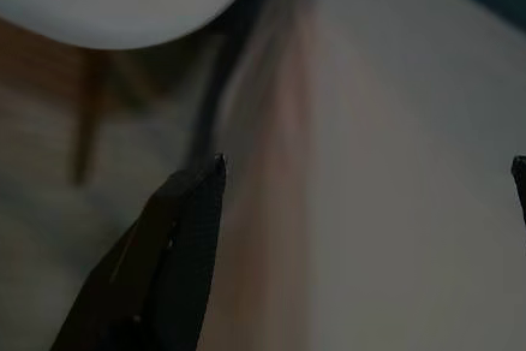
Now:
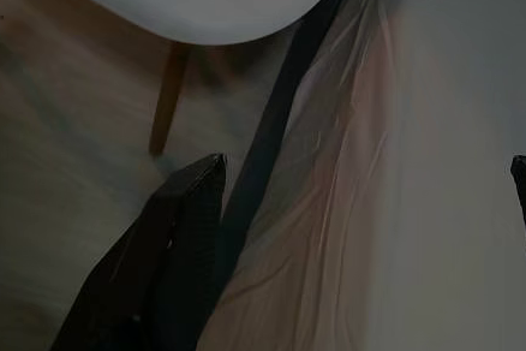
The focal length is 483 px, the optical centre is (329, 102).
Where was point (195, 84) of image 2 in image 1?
[115, 108]
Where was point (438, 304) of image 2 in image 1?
[379, 282]
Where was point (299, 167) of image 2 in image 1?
[230, 172]
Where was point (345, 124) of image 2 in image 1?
[271, 122]
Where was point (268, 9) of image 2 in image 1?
[180, 11]
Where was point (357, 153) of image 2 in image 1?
[285, 147]
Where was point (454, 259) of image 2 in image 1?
[390, 237]
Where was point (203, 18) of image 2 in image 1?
[112, 24]
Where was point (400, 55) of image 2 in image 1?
[319, 50]
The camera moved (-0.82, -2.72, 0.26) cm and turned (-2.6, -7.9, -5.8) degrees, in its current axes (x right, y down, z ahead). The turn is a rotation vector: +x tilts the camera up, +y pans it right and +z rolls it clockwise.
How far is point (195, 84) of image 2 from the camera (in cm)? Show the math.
In image 1: (115, 108)
Lens distortion: small
Corrected for the turn = (115, 108) rotated by (2.6, 7.9, 5.8) degrees = (192, 69)
Shift in y = 69 − 84 = -15 px
Pixels from centre = 69 − 102 = -33 px
Depth = (focal length × move down − pixels from centre × move ahead) / shift = (483 × (-2.72) − (-33) × 0.26) / (-15) = (-1313.76 − (-8.58)) / (-15) = -1305.18 / (-15) = 87.0 cm
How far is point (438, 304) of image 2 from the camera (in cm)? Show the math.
In image 1: (379, 282)
Lens distortion: small
Corrected for the turn = (379, 282) rotated by (2.6, 7.9, 5.8) degrees = (429, 268)
Shift in y = 268 − 304 = -36 px
Pixels from centre = 268 − 102 = 166 px
Depth = (focal length × move down − pixels from centre × move ahead) / shift = (483 × (-2.72) − 166 × 0.26) / (-36) = (-1313.76 − 43.16) / (-36) = -1356.92 / (-36) = 37.7 cm
